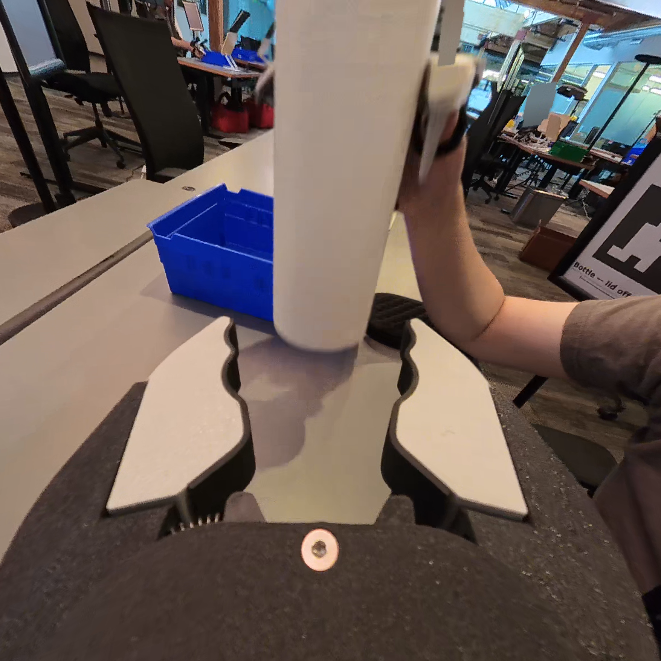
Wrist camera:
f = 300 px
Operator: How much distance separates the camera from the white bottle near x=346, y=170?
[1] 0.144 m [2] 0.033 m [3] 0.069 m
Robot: 1
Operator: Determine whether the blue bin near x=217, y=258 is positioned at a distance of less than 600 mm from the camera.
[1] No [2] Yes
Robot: 2
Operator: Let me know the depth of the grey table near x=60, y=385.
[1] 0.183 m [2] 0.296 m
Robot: 2
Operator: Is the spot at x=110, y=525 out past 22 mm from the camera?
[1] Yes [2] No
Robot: 1
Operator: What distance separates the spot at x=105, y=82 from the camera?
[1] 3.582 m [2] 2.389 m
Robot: 2
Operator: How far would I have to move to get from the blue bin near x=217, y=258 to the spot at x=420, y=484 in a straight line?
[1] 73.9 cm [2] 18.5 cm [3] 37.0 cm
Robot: 3
